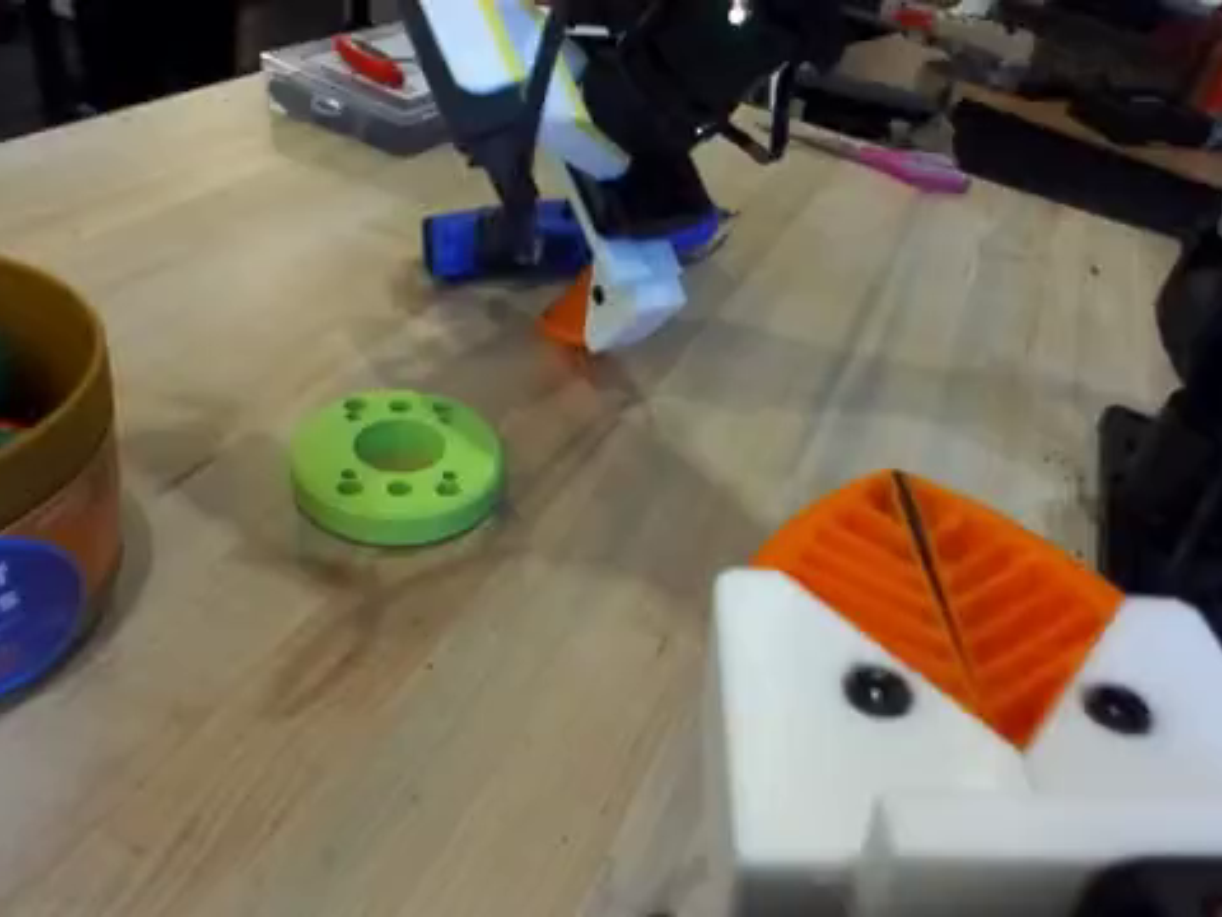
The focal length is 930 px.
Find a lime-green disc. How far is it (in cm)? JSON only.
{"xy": [398, 449], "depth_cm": 41.2}
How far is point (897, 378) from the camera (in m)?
0.57
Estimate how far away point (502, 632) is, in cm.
35.3
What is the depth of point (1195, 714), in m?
0.11
